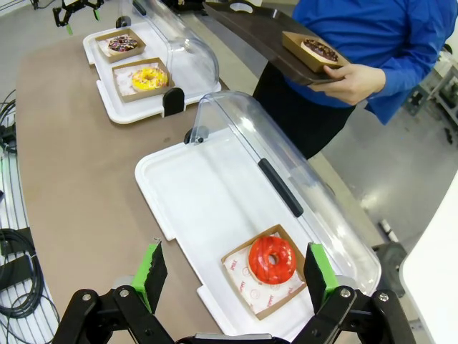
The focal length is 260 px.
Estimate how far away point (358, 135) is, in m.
2.173
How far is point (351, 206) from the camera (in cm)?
171.6
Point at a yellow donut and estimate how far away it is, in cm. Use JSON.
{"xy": [147, 79], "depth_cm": 62.4}
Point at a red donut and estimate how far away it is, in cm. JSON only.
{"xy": [275, 270], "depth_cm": 44.4}
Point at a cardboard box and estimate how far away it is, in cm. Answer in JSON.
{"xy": [291, 39], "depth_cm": 46.3}
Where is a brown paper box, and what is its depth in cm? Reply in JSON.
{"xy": [277, 228], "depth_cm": 49.3}
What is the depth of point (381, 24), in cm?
46.3
